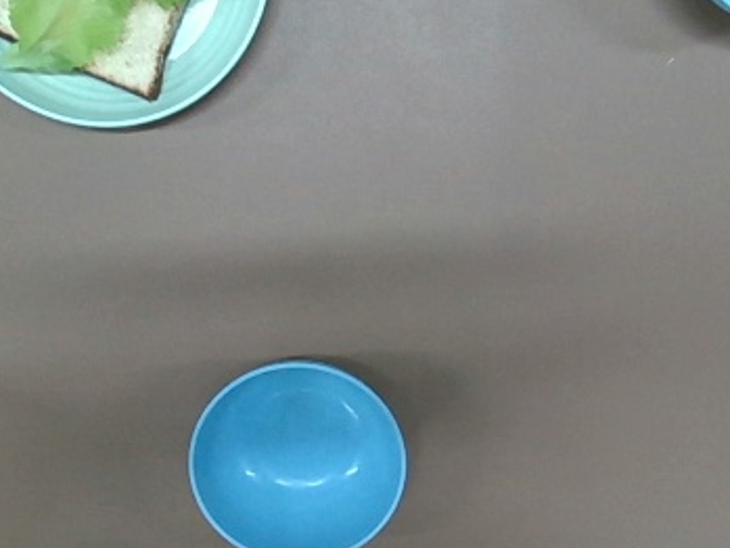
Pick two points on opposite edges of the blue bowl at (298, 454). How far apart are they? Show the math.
True span ≈ 13.6 cm
Opposite edges: (203, 510), (392, 416)
Span in the image = √((392 − 203)² + (510 − 416)²) = 211 px
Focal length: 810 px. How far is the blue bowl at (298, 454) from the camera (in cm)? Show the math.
Distance from the camera = focal length × true span / span in the image = 810 × 13.6 / 211 = 52.2 cm
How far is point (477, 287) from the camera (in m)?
0.526
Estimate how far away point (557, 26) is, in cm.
48.5
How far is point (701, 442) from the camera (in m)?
0.557
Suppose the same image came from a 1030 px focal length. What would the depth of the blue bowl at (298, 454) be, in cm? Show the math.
Distance from the camera = focal length × true span / span in the image = 1030 × 13.6 / 211 = 66.4 cm
